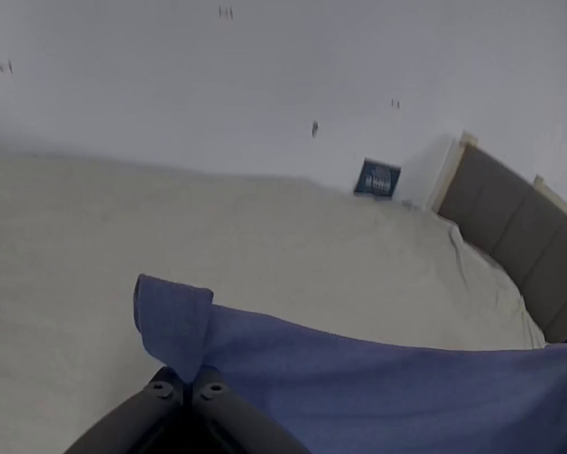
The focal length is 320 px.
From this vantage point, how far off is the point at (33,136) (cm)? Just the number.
72.8

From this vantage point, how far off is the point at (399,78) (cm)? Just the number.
97.0

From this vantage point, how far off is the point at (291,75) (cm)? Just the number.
88.0

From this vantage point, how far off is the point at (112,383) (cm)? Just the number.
30.5

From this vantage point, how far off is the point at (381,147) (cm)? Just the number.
109.2

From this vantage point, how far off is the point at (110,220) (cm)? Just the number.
55.7

